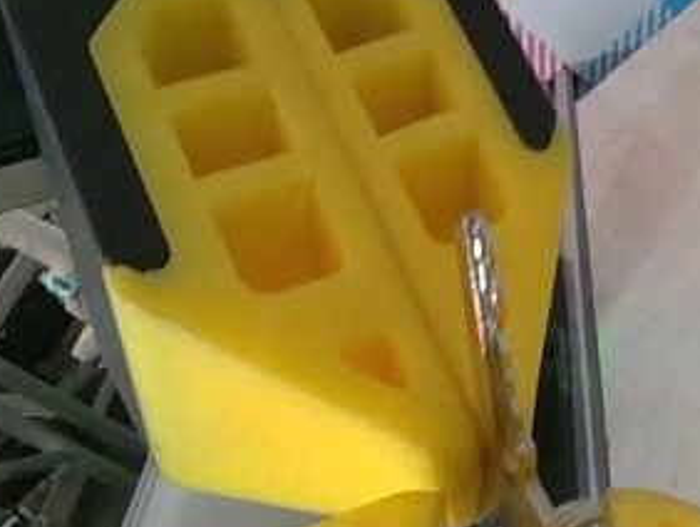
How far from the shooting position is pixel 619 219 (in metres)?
0.553

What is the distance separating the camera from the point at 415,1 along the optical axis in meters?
0.109

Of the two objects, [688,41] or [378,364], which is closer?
[378,364]

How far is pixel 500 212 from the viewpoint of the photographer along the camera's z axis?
10.4 cm

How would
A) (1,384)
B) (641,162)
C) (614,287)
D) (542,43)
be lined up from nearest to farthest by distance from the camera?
(614,287) → (641,162) → (542,43) → (1,384)

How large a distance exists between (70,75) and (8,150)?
0.177 ft

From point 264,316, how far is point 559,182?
35 mm

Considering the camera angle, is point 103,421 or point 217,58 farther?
point 103,421

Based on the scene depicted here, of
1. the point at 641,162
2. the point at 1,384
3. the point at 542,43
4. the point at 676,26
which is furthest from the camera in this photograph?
the point at 1,384

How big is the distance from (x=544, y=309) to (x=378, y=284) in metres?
0.018

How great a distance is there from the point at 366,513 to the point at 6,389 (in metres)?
3.573

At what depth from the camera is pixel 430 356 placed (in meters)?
0.093

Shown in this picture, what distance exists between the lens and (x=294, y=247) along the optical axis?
0.101 meters

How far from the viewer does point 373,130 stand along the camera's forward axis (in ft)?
0.351

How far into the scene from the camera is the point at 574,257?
567mm

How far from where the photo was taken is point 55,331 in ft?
12.062

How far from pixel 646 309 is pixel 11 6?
0.428 meters

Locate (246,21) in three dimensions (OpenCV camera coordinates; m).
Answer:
(-0.011, -0.026, 0.104)

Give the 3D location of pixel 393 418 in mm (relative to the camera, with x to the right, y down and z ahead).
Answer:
(4, 14, 91)

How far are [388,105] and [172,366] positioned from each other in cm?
3.5

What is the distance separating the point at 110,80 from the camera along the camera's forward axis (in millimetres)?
99

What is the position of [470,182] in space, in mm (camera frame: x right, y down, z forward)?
(13, -9, 107)
